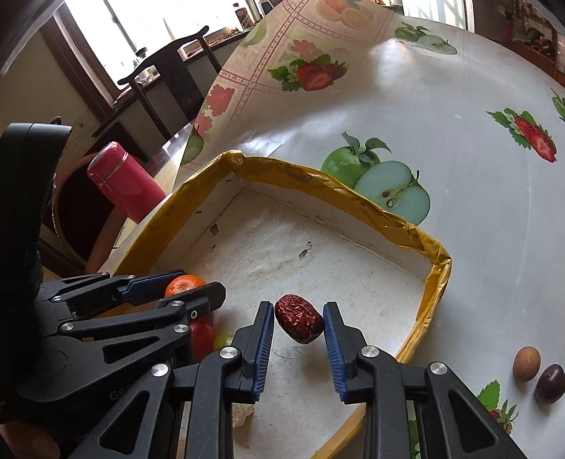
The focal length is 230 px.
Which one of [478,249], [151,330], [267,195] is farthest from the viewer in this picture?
[267,195]

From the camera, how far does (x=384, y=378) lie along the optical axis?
0.056m

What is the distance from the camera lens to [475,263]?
4.33 inches

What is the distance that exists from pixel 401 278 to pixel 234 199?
0.157 metres

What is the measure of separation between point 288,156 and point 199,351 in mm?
177

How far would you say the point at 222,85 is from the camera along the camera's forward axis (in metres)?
0.239

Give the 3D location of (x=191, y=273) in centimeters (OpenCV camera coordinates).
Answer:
(-7.9, 3.6, 18.7)

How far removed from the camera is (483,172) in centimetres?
12.3

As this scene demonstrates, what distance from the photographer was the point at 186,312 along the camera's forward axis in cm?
10.7

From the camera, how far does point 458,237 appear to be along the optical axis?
12.2 cm

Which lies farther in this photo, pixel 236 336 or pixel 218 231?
pixel 218 231

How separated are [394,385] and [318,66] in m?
0.314

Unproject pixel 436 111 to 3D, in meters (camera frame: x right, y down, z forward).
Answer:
(0.136, -0.111, 0.156)

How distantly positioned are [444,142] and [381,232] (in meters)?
0.104

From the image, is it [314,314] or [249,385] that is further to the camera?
[314,314]

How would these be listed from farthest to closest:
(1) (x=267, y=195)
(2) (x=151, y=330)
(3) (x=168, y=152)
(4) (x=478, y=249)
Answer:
(3) (x=168, y=152) > (1) (x=267, y=195) > (4) (x=478, y=249) > (2) (x=151, y=330)

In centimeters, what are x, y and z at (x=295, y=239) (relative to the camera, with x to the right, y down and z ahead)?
(0.9, 0.7, 17.1)

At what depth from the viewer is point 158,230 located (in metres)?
0.173

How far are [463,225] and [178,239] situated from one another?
223mm

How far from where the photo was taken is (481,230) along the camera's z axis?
0.374 ft

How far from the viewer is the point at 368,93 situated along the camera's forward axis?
0.647 feet

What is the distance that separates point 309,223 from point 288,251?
2.6cm

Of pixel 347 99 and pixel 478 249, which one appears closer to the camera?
pixel 478 249
